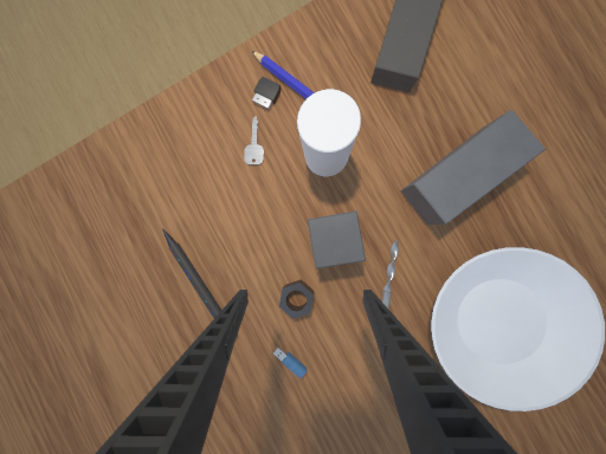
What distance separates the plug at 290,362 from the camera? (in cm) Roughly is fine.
The camera is 25 cm from the plug at 290,362.

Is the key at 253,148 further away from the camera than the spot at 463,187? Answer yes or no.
yes

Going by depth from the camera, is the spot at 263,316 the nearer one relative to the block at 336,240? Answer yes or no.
no

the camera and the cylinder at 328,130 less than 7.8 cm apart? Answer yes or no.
no

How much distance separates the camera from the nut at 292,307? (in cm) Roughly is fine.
I'd estimate 26 cm.

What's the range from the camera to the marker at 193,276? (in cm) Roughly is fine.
It's about 26 cm away.

